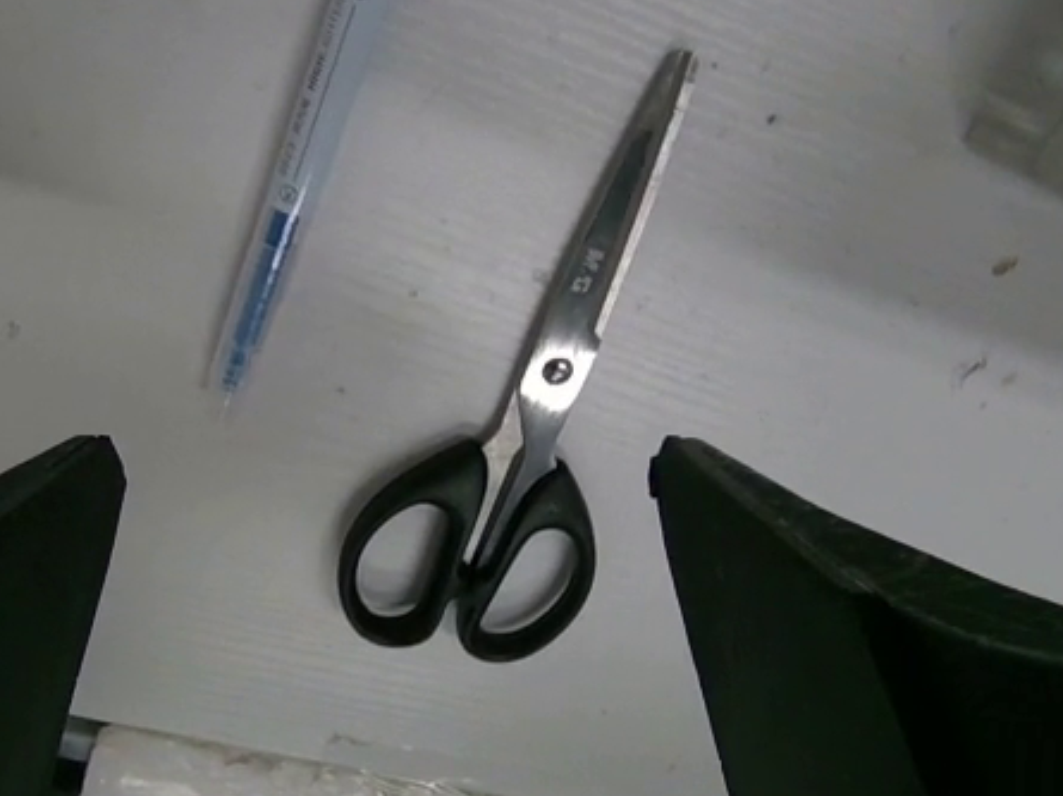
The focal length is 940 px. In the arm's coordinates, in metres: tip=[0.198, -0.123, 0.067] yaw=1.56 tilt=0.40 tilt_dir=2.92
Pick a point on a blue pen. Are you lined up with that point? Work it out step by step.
Blue pen: pixel (359, 3)
Where the gripper would land: (371, 297)
Error right in the image ~ -0.001 m
Error up in the image ~ 0.061 m
Image right, in the arm's axes = (cos(yaw), sin(yaw)) = (cos(1.56), sin(1.56)) = (0.011, 1.000)
Image up, in the arm's axes = (-sin(yaw), cos(yaw)) = (-1.000, 0.011)
Move = error right * image right + error up * image up = -0.001 * (0.011, 1.000) + 0.061 * (-1.000, 0.011) = (-0.061, 0.000) m
New position = tip + move = (0.198, -0.123) + (-0.061, 0.000) = (0.137, -0.123) m
Distance to move = sqrt((-0.061)**2 + 0.000**2) = 0.061 m
Lined up (within 0.02 m)? 0.061 >= 0.02, so no
